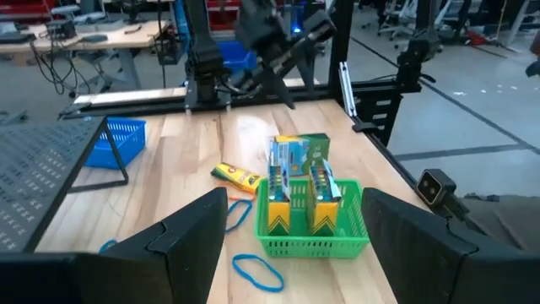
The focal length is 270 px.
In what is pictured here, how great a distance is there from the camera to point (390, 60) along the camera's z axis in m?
3.487

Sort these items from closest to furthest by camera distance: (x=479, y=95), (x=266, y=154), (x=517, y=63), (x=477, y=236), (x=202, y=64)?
(x=477, y=236) → (x=266, y=154) → (x=202, y=64) → (x=479, y=95) → (x=517, y=63)

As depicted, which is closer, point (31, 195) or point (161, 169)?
point (31, 195)

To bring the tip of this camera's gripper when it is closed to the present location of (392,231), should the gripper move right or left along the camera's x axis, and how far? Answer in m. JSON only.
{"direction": "right", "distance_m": 0.027}

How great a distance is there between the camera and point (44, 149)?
1.158 feet

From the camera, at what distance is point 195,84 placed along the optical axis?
2.723 ft

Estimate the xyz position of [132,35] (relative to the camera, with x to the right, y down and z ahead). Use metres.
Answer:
(-0.893, -0.755, 1.725)

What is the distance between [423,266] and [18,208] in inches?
14.02

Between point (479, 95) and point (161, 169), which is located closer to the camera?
point (161, 169)

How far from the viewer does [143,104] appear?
29.72 inches

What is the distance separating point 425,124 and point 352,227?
2.275 metres

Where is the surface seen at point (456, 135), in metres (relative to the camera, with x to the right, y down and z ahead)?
(1.473, -0.151, 2.170)

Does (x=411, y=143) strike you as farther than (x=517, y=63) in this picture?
No

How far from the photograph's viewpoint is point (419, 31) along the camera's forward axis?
75.3cm

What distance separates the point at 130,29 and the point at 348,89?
1791mm

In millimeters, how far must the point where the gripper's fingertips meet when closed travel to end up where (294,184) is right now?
318

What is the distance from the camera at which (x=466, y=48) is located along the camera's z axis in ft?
13.494

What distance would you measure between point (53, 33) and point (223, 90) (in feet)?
5.245

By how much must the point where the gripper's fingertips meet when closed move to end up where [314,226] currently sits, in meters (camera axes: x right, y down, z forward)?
(0.044, 0.075, 0.245)

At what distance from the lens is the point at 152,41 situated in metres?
1.673

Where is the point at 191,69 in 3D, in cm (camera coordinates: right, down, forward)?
(-20.3, -21.2, 68.3)

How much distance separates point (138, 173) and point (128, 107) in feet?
0.953

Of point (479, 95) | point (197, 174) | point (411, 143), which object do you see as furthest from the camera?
point (479, 95)

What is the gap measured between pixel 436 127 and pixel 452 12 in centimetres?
288.7

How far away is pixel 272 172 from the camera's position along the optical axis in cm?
37.1

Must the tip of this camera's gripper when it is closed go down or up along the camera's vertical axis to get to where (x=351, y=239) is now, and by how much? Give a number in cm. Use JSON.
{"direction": "down", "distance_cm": 8.6}

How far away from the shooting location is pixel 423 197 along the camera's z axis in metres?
0.455
